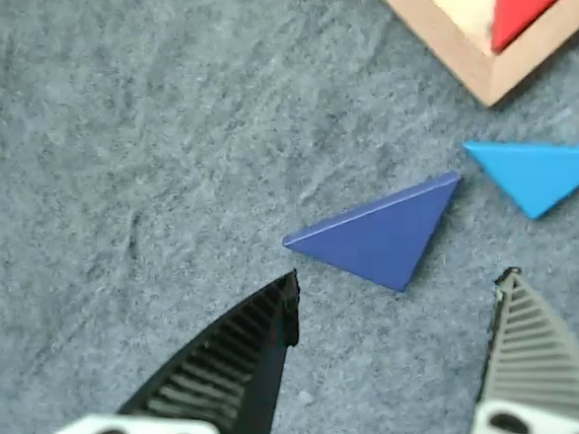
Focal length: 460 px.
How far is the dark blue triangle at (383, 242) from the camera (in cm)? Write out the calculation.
Physical size ≈ 3.4 cm
Opposite edges: (368, 203), (402, 290)
Apparent size = √((402 − 368)² + (290 − 203)²) = 93 px
Depth = focal length × physical size / apparent size = 460 × 3.4 / 93 = 16.8 cm
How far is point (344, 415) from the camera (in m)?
0.20
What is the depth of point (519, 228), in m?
0.16
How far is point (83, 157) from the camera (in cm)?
18.0
